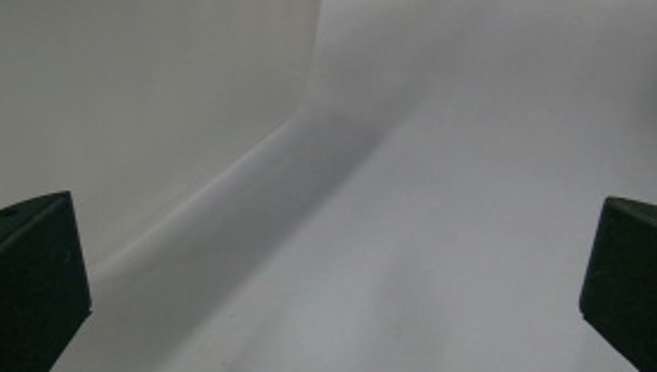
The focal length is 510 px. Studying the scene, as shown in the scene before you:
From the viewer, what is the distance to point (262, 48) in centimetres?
16.5

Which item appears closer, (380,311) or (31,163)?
(31,163)

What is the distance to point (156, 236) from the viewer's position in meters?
0.165

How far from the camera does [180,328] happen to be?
0.143m

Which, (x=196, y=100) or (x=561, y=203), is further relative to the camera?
(x=561, y=203)

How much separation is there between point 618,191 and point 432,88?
0.276 ft

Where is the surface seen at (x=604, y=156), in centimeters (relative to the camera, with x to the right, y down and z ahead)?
(10.6, -1.1, 20.5)

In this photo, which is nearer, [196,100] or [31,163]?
[31,163]

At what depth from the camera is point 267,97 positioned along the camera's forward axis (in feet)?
0.608

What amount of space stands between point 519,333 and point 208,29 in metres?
0.122

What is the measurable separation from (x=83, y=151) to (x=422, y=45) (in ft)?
0.580

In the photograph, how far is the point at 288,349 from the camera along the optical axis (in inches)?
5.54

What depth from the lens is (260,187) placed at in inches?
7.21

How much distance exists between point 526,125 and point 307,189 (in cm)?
9.7

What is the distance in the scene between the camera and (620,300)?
0.286 feet

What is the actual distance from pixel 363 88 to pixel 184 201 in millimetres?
96

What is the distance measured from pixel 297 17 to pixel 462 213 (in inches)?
3.44

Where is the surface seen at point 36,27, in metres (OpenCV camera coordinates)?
(-0.056, -0.030, 0.096)

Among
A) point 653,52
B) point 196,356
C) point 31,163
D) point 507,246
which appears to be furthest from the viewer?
point 653,52

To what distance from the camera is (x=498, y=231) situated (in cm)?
17.6

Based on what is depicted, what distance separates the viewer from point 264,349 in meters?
0.140

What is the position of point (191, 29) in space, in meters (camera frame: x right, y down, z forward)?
(-0.035, -0.040, 0.132)

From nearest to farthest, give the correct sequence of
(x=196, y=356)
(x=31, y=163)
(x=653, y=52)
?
(x=31, y=163) < (x=196, y=356) < (x=653, y=52)
